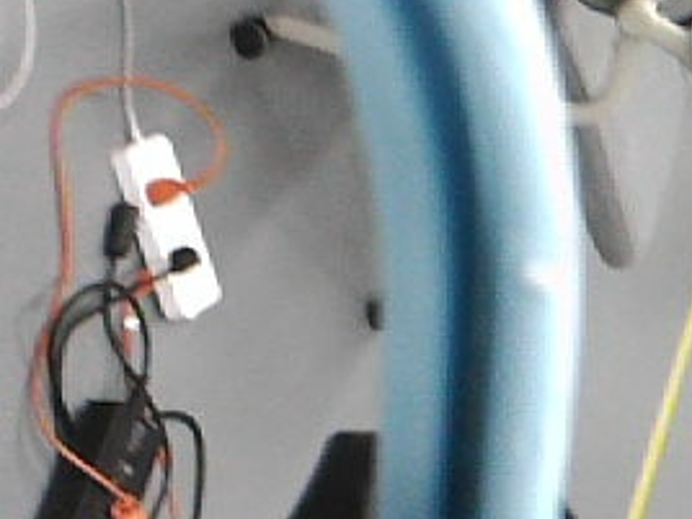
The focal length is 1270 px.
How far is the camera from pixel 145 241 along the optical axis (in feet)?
5.03

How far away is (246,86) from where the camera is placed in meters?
1.76

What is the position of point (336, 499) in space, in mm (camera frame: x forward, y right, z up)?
(103, -1, -19)

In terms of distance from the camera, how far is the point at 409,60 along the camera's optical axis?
6.9 cm

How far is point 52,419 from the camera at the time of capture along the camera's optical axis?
4.608ft

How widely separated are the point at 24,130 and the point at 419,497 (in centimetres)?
136.8

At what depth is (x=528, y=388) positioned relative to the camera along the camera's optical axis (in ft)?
0.24

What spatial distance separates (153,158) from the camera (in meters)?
1.55

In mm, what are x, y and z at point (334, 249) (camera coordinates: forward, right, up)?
(1937, -17, 16)

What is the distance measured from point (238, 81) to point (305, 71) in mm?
178

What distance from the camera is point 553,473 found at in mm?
80

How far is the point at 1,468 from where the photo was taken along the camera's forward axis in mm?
1346

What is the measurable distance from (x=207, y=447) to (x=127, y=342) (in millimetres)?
215

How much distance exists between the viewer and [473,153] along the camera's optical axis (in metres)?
0.07

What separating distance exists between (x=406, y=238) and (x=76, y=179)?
4.667 feet

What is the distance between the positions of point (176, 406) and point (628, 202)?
2.263ft

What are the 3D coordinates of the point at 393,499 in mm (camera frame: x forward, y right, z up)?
(82, 3, -15)
